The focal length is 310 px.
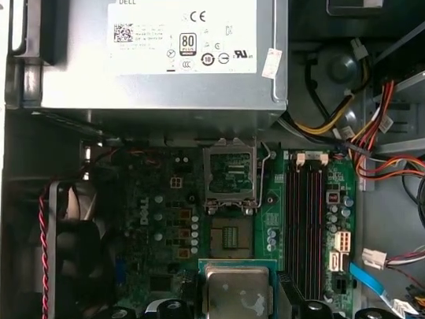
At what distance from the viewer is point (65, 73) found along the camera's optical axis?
164 millimetres

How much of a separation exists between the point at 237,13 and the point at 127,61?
0.062 meters

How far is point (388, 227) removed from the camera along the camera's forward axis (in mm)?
302

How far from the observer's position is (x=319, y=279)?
0.286m

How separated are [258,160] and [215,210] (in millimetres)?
62

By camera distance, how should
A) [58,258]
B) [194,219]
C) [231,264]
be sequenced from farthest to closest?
[194,219] > [58,258] > [231,264]

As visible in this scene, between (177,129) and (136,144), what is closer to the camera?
(177,129)

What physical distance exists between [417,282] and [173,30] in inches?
12.48

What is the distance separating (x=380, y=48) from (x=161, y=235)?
0.909ft

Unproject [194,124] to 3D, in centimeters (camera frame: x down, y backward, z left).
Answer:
(-2.4, -21.6, 1.2)

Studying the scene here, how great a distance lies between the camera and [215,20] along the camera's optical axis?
16.2 cm

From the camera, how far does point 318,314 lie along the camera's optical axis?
0.105 metres

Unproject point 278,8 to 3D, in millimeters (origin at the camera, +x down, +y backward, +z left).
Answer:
(-77, -160, -34)

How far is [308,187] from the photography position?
29.0 cm

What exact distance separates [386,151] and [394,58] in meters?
0.080

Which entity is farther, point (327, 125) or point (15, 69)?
point (327, 125)

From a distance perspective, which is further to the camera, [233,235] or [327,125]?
[233,235]

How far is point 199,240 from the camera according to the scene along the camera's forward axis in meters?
0.295

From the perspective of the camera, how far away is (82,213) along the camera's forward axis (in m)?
0.227

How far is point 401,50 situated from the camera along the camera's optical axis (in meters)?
0.248

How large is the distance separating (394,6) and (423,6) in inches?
0.72

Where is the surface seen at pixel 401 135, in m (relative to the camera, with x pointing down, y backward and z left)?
(-0.023, -0.296, -0.183)

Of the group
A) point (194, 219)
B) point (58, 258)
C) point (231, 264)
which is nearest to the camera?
point (231, 264)
